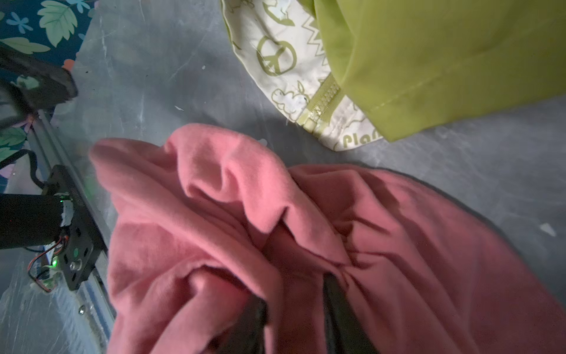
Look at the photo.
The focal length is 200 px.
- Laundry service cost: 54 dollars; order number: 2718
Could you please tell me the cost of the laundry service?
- The laundry service costs 54 dollars.
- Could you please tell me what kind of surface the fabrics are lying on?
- They are lying on a smooth, grey surface.
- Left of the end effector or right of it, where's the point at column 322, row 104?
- right
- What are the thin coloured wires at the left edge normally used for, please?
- Carrying electrical power or signals
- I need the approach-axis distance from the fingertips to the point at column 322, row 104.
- 0.080m
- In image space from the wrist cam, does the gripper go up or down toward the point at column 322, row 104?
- up
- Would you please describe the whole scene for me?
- A crumpled pink cloth lies in the foreground, with an olive-green cloth and a white fabric printed with green designs near the top. Dark mechanical parts with some thin wires are visible at the left edge, and a leafy patterned material shows in the top left corner.
